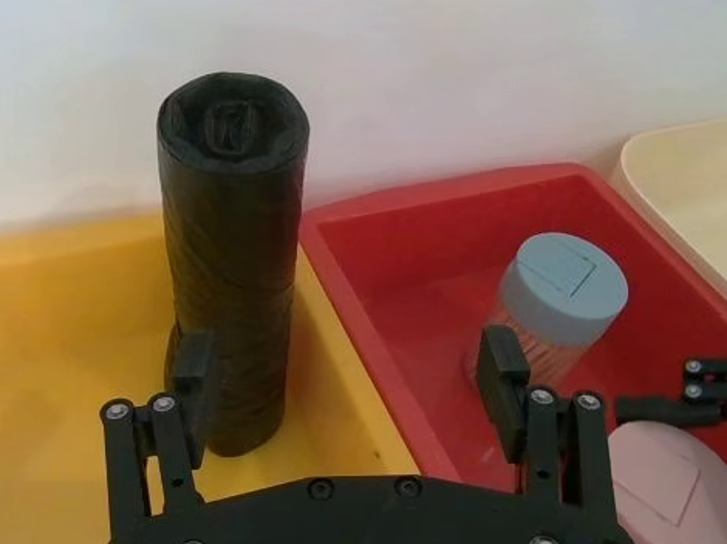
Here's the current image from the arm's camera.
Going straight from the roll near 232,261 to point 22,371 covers 159 millimetres.
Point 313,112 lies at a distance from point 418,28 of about 56 millimetres.
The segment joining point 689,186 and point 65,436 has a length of 436 millimetres.
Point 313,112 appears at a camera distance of 265 millimetres.
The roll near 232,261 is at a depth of 184 millimetres.
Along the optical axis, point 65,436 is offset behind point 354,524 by 155 millimetres.
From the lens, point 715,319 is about 301 millimetres away.
